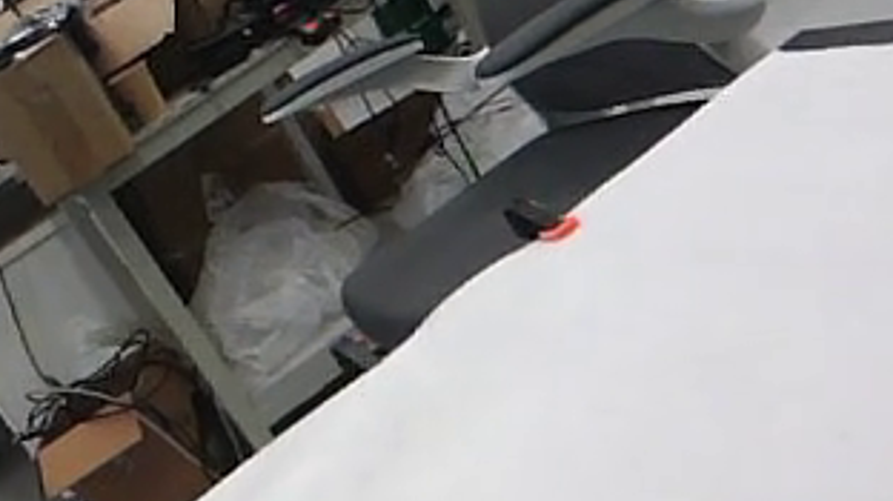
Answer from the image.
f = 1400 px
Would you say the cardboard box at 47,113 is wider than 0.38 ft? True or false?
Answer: true
